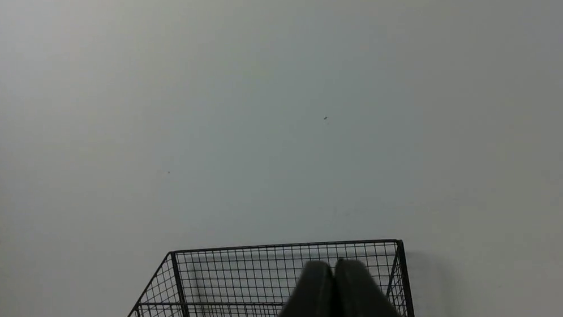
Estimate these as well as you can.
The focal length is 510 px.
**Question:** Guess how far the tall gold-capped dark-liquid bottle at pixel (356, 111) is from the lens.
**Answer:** I don't see the tall gold-capped dark-liquid bottle anywhere in the frame.

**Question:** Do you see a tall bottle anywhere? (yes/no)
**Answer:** no

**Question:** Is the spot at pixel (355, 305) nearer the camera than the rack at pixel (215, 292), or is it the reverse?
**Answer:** The spot at pixel (355, 305) is nearer the lens.

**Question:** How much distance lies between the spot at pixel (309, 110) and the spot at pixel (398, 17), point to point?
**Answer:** Close to 141mm.

